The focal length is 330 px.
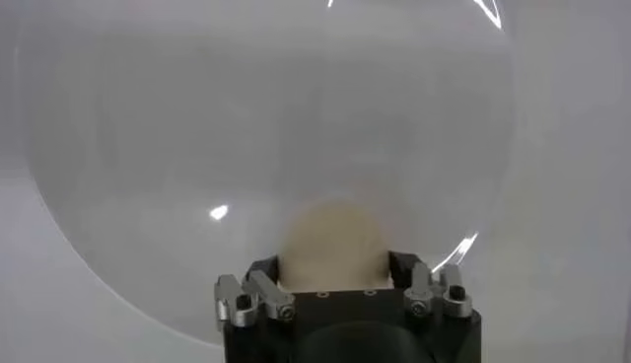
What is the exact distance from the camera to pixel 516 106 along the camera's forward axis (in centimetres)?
26.2

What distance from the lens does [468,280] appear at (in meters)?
0.269

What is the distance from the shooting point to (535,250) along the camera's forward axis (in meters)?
0.281

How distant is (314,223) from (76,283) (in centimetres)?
16.0

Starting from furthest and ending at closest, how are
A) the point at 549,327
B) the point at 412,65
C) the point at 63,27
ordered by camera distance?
the point at 549,327 → the point at 412,65 → the point at 63,27

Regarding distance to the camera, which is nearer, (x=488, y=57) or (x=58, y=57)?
(x=58, y=57)

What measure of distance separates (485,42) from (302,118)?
0.507ft

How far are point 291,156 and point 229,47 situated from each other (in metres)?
0.081

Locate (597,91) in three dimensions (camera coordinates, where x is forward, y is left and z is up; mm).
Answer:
(278, -242, 83)

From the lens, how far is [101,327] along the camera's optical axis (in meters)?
0.214

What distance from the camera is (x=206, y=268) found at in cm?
22.2

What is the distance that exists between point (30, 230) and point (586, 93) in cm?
43.0

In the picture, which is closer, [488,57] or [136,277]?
[136,277]

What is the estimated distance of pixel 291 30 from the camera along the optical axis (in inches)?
8.55

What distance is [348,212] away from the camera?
0.237 m

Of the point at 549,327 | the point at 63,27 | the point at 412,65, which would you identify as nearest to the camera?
the point at 63,27

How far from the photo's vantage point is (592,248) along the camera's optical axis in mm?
294

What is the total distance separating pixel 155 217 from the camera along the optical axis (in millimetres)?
213

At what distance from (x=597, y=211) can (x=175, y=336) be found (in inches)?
14.54

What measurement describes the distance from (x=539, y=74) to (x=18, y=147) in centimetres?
37.6

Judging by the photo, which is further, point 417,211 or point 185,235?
point 417,211

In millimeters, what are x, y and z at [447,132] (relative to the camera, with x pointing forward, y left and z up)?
(249, -99, 42)

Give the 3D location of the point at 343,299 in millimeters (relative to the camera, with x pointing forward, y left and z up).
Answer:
(158, -12, -54)
